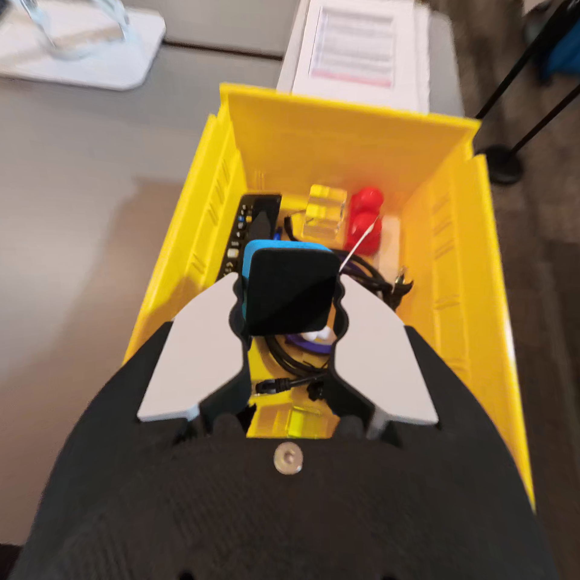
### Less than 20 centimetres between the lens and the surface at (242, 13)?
nope

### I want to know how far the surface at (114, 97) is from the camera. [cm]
The camera is 32.6 centimetres from the surface at (114, 97).

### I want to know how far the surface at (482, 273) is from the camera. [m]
I'd estimate 0.164 metres.

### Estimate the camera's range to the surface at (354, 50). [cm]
37.9 centimetres or so.

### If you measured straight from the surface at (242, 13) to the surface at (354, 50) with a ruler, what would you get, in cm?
Looks like 19.5 centimetres.

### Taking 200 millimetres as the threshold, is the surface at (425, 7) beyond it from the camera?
yep

